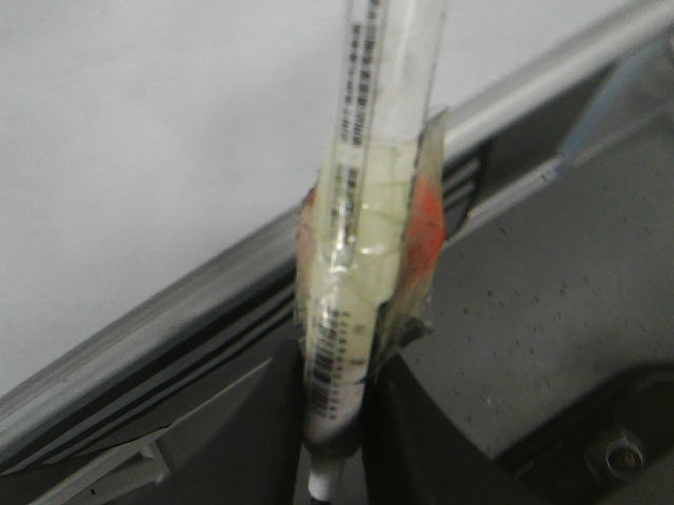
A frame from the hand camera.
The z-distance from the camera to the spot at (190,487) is 64 mm.
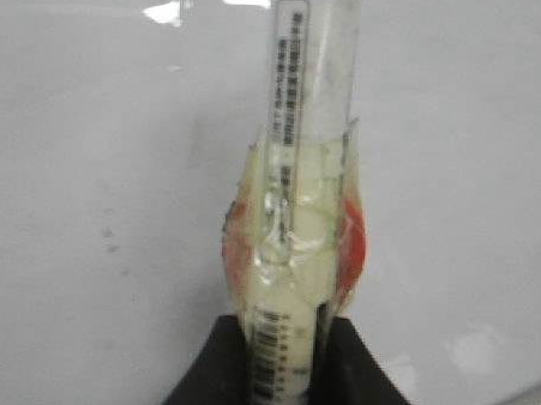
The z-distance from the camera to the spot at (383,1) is 173 mm.
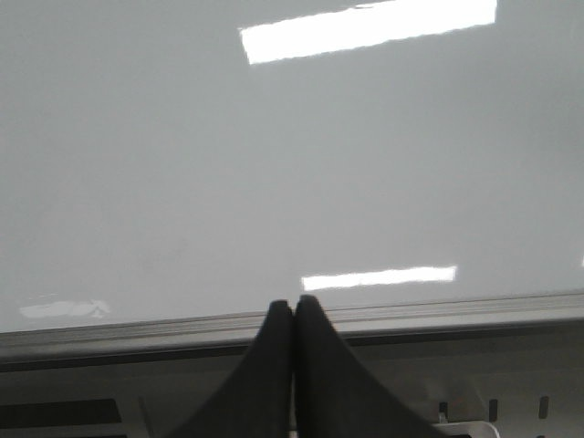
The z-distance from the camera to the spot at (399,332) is 295 mm.
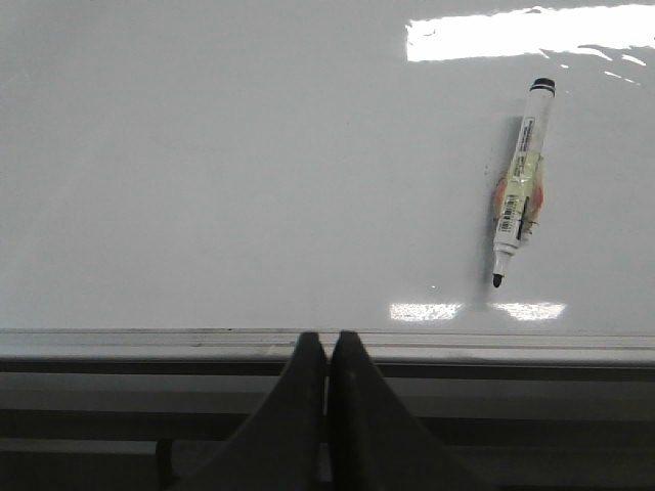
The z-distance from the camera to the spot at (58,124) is 365 mm.
